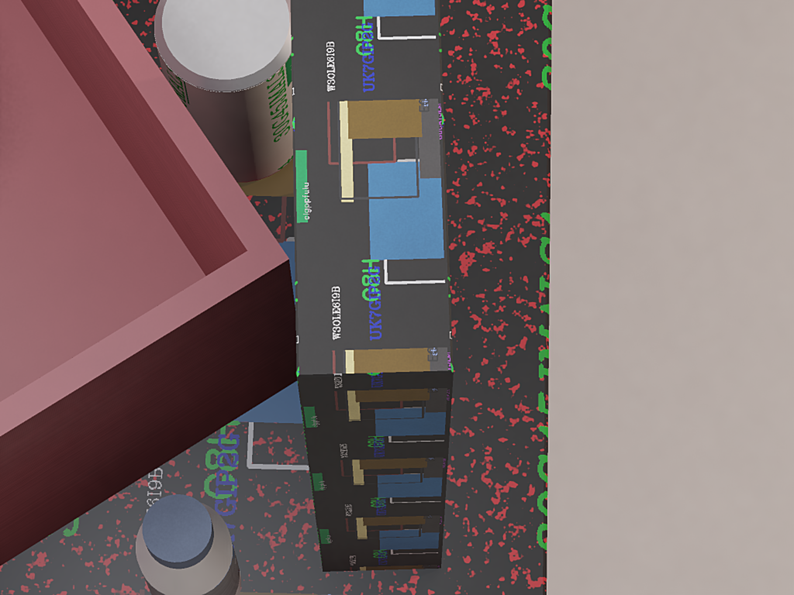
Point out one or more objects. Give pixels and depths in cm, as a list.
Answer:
- bottle (186, 549): 110.9 cm
- can (233, 77): 116.6 cm

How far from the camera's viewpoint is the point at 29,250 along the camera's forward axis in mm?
1266

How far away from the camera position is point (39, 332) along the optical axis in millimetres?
1252

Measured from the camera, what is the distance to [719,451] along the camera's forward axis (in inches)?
79.23

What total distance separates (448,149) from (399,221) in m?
0.35

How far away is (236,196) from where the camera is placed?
43.15 inches

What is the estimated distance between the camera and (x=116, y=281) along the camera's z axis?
1.26m

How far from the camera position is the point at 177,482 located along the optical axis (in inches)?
48.48

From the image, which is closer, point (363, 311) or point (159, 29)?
point (363, 311)

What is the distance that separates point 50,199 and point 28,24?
0.314ft

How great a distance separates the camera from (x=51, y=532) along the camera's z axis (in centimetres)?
122.2

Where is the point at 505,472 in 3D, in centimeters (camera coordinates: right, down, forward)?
(5.2, 8.3, 123.3)

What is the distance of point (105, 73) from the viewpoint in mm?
1179

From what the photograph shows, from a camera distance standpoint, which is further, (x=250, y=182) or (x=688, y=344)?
(x=688, y=344)

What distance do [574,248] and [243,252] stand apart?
3.236 feet

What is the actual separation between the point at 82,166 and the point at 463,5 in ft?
0.69

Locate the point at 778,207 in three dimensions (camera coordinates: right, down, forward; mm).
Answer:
(307, -73, 2077)

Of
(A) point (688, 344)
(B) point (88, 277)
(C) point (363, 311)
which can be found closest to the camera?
(C) point (363, 311)
